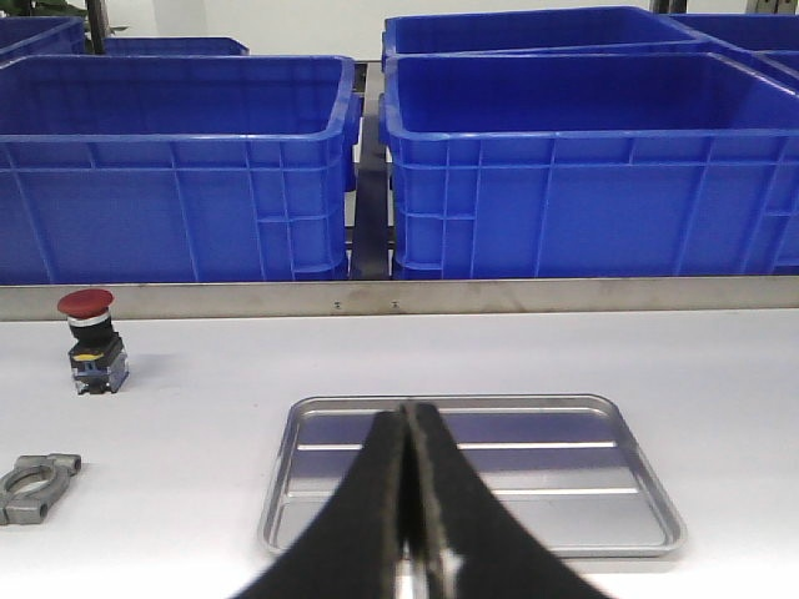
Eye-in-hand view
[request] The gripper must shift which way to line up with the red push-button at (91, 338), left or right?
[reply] left
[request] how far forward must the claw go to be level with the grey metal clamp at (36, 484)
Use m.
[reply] 0.220 metres
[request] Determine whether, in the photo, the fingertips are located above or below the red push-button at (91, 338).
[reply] below
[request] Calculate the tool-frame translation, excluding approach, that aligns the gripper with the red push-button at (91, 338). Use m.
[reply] left: 0.237 metres; down: 0.133 metres
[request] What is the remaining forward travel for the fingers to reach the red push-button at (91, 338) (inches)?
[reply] 12.9 inches
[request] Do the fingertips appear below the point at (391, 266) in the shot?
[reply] yes
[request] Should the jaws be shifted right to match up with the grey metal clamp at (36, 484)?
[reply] no
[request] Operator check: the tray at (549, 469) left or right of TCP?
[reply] right
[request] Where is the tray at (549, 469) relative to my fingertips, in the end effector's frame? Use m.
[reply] right: 0.095 metres; down: 0.180 metres; forward: 0.234 metres
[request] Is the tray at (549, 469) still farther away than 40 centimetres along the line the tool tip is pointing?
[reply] no
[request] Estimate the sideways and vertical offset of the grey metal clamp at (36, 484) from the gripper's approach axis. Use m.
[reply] left: 0.230 metres; down: 0.182 metres
